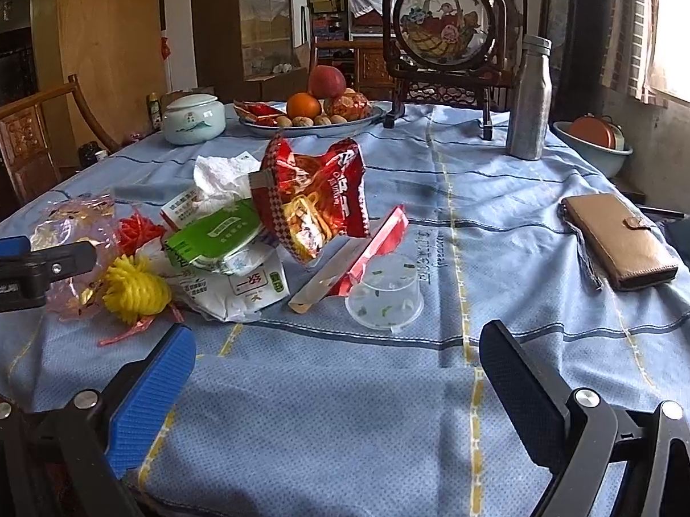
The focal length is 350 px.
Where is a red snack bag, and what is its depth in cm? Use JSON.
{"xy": [310, 200], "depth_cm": 21.7}
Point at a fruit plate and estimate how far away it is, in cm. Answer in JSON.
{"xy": [348, 128], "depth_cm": 65.2}
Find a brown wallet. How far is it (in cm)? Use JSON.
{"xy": [620, 238], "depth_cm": 26.5}
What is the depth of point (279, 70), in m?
2.850
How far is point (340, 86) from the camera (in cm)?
66.6
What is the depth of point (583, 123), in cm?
113.2
